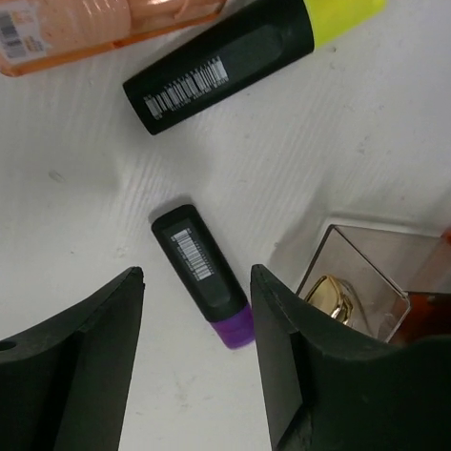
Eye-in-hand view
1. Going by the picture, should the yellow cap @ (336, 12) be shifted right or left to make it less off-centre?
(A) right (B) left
B
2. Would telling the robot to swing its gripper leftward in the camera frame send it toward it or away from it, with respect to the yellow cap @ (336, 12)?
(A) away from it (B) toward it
A
